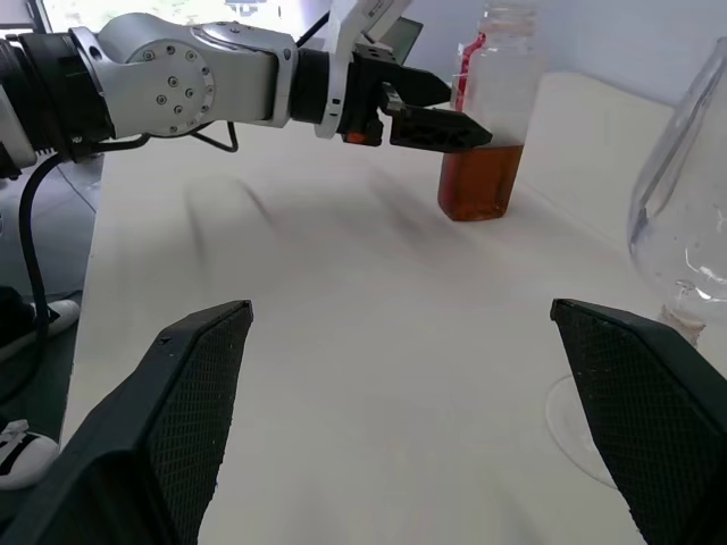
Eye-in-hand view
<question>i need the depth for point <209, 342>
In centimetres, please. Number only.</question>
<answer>7.6</answer>
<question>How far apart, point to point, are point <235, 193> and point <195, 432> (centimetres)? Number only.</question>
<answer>34.7</answer>
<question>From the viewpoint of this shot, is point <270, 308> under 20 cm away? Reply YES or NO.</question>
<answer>NO</answer>
